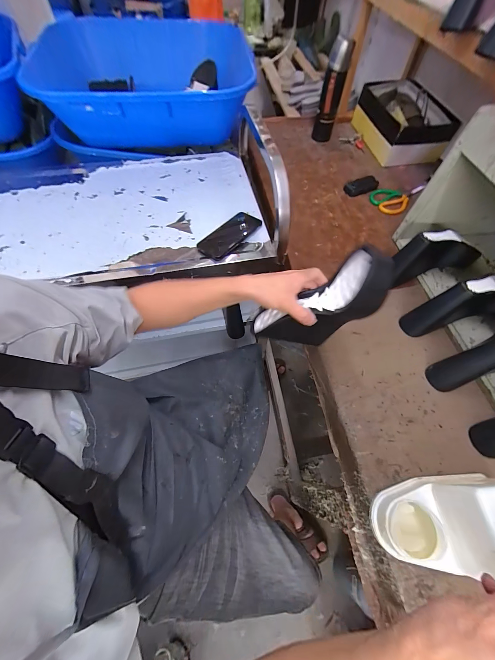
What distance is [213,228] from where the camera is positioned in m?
0.609

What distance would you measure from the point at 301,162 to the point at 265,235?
43.9cm

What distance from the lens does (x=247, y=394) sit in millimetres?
679

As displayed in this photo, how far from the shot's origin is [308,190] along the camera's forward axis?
741 mm

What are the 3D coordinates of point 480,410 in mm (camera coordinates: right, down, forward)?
(428, 148, 457)

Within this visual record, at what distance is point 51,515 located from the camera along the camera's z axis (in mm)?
191

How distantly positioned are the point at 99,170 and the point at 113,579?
0.913 metres

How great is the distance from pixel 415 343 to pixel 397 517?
0.317 meters

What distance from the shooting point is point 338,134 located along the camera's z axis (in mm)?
895

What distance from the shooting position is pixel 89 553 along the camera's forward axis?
0.201 metres

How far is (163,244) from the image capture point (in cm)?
59.5

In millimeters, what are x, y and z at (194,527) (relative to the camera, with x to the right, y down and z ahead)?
(-89, 330, 415)

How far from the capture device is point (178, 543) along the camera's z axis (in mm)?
383

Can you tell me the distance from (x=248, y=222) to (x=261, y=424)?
0.521 metres

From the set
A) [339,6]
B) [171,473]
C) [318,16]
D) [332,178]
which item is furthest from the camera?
[318,16]

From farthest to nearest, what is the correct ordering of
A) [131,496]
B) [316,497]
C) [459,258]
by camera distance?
[316,497]
[459,258]
[131,496]

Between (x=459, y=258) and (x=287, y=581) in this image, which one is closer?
(x=287, y=581)

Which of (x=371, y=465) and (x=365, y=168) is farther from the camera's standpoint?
(x=365, y=168)

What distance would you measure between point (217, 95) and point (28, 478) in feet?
2.721

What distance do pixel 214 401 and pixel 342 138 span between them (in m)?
0.995

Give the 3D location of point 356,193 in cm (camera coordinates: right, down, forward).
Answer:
(32.1, -40.2, 73.2)

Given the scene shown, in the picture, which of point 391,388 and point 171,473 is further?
point 391,388

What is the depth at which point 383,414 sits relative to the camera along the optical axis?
45.0cm
